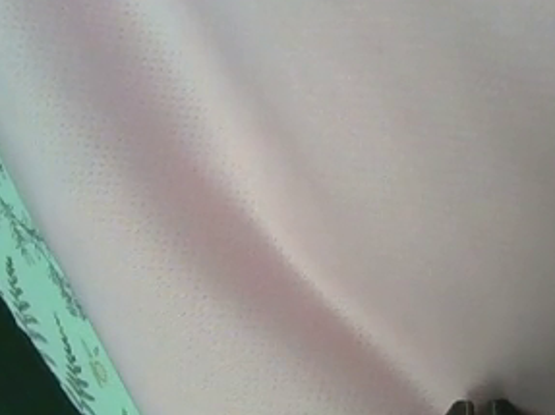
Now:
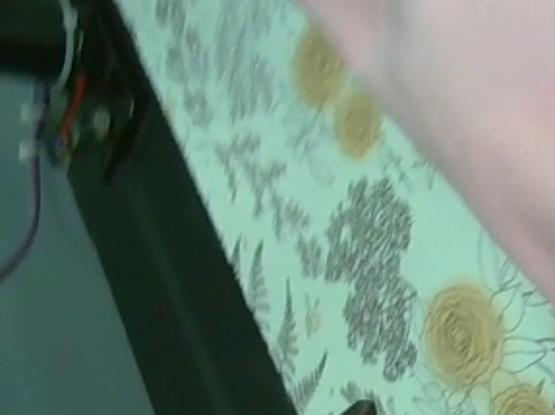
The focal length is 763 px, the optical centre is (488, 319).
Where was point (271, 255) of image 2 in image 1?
[26, 278]
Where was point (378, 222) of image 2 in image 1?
hidden
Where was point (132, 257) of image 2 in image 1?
out of view
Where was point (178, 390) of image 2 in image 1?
out of view
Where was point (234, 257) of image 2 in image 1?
out of view
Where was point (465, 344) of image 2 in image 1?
out of view
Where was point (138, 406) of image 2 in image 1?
out of view
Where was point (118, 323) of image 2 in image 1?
out of view
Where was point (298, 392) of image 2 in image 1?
out of view
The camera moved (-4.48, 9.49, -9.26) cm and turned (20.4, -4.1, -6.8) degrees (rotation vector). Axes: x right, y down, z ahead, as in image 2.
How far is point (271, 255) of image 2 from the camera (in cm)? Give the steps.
In image 1: (26, 278)
Lens distortion: small
With the camera's turn undone = (26, 278) rotated by (-20.4, 4.1, 6.8) degrees = (76, 500)
Parallax in y = 500 - 255 = 245 px
Pixels from centre = 500 - 319 = 181 px
Depth = (focal length * move down - pixels from centre * move ahead) / parallax = (763 * 9.49 - 181 * (-9.26)) / 245 = (7240.87 - (-1676.06)) / 245 = 8916.93 / 245 = 36.4 cm
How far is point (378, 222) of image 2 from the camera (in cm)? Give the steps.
In image 1: hidden, so can't triangulate
Depth: about 31.5 cm
